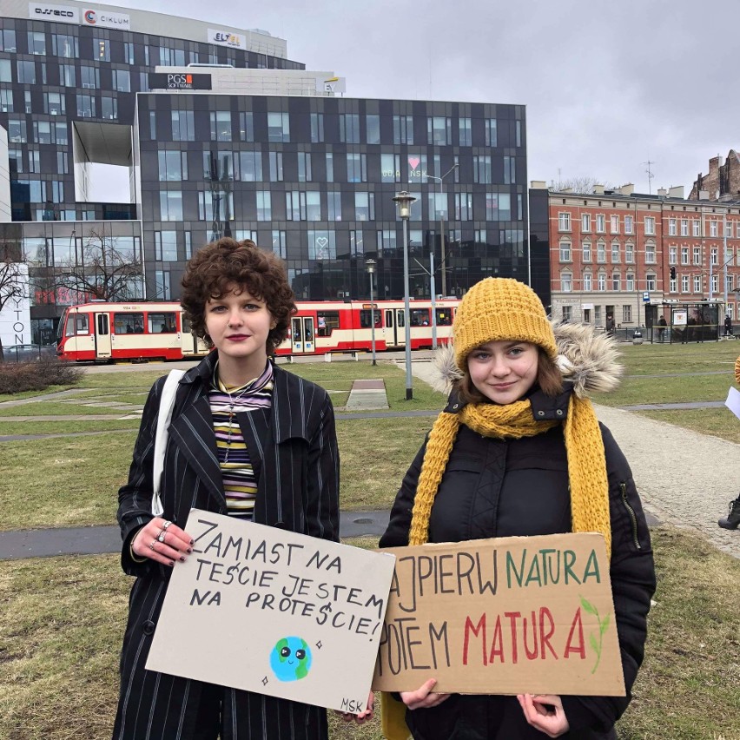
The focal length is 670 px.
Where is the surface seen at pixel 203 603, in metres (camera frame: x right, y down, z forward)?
(-0.50, 0.70, 2.02)

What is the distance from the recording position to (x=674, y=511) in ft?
21.7

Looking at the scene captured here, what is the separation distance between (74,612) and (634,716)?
11.5 ft

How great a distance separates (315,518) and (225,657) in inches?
19.7

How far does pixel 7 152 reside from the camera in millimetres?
63938

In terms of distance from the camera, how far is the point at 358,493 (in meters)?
7.54

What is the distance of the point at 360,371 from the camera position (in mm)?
29188

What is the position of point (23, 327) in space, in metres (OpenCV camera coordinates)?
(-21.27, -2.64, 41.38)

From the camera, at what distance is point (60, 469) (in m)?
9.47

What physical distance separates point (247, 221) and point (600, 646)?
61374 mm

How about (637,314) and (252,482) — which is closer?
(252,482)

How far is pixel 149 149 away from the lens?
5881 cm

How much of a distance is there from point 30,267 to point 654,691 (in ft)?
199

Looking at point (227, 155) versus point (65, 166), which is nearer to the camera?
point (227, 155)

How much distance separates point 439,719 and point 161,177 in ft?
206

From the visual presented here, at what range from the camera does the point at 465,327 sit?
2.13m

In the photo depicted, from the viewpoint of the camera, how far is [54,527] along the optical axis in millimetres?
6566

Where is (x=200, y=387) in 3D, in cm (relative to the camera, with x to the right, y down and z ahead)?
(-58, 6, 229)

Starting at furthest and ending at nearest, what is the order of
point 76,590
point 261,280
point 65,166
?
point 65,166 > point 76,590 > point 261,280

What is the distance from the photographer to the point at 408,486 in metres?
2.25

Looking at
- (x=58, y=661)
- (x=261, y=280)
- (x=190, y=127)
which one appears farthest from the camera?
(x=190, y=127)

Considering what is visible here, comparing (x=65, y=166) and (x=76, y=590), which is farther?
(x=65, y=166)

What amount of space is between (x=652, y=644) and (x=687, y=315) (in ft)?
179
